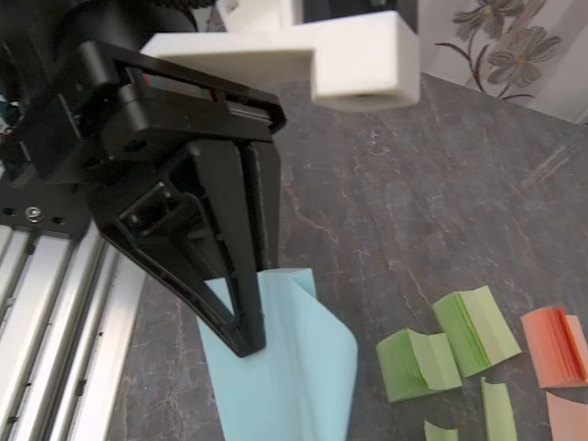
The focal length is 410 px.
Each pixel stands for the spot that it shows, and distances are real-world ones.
Question: So how far is point column 59, row 281 from point column 156, row 71?
Answer: about 26.4 cm

Question: I want to know how far point column 156, row 71 is from the camera.
Answer: about 15.7 cm

Question: I'd like to know which is nearer the camera: point column 37, row 420 or point column 65, row 264.
Answer: point column 37, row 420

Question: Guess how far point column 458, row 143 is from the lens.
Answer: about 56.4 cm

Question: What's the z-distance of point column 488, row 193 from the camera?
Answer: about 53.2 cm

